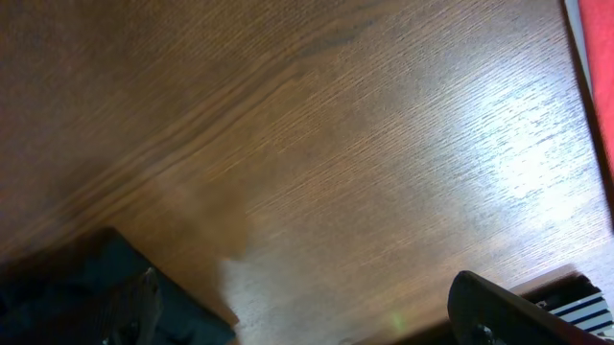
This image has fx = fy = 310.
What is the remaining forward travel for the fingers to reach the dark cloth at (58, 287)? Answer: Around 16.5 cm to go.
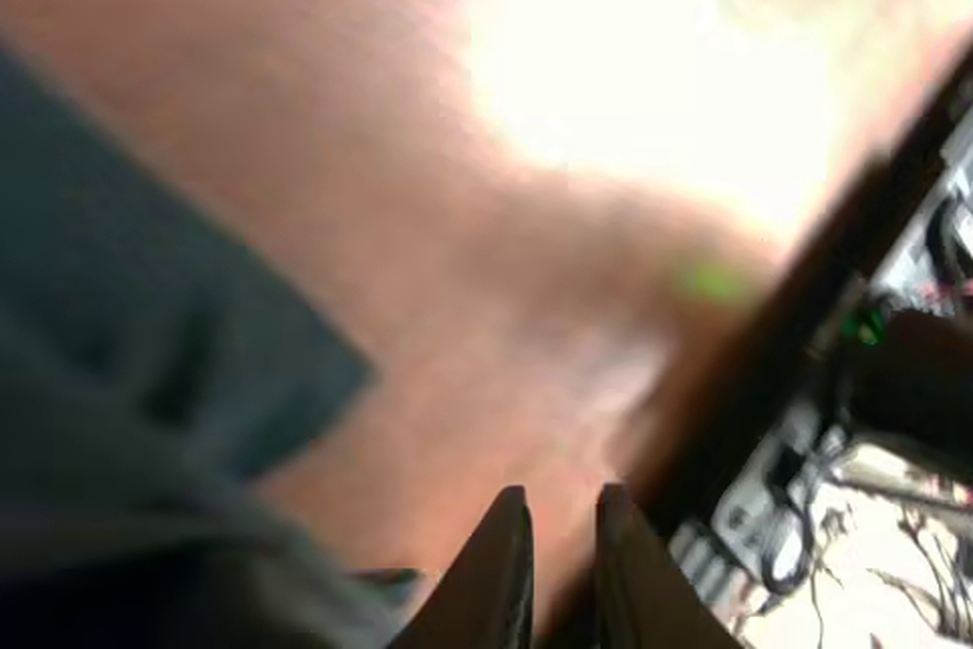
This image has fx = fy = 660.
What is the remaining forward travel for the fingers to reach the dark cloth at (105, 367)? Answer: Around 3.5 cm to go.
